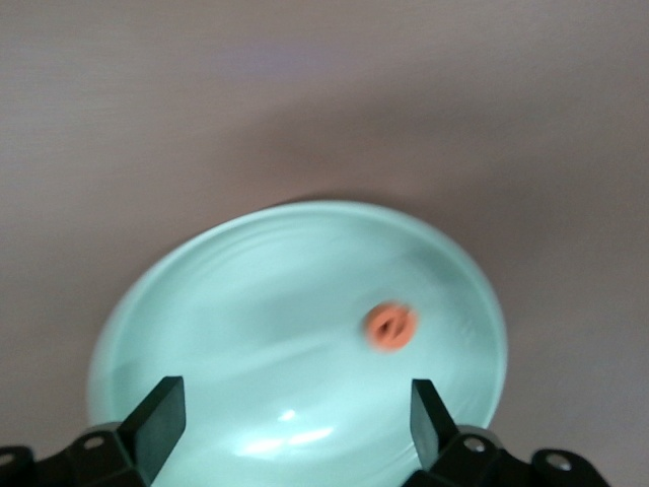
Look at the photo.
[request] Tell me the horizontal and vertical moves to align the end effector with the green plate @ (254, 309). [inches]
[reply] 1.0 inches to the left, then 0.9 inches up.
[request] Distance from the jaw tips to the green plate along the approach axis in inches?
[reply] 1.4 inches.
